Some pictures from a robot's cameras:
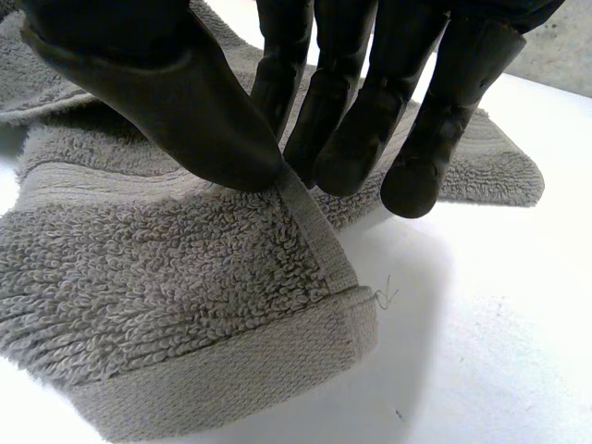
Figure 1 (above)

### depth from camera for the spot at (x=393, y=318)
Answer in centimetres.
Somewhere near 14.3cm.

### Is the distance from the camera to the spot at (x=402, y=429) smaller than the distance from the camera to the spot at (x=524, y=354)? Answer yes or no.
yes

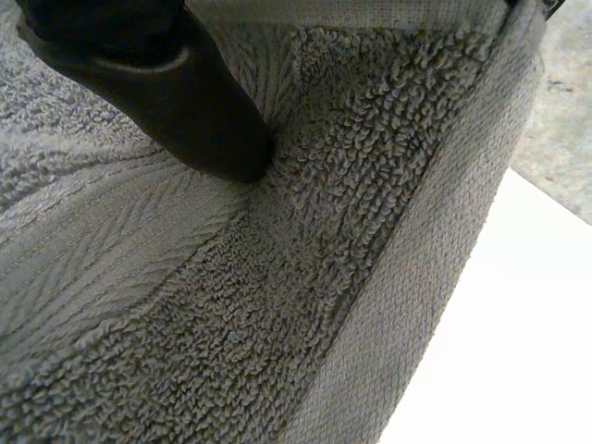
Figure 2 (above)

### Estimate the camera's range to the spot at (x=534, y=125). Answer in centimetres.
46.3cm, roughly.

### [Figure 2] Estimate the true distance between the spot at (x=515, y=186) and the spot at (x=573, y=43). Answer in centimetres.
It's about 17.0cm.

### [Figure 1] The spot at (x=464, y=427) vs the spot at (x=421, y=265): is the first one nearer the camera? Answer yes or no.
yes

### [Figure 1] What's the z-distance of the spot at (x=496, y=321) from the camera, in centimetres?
Close to 15.1cm.

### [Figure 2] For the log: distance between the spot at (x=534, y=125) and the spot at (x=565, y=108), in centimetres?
The distance is about 3.6cm.

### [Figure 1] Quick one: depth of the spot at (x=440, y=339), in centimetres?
Around 13.9cm.

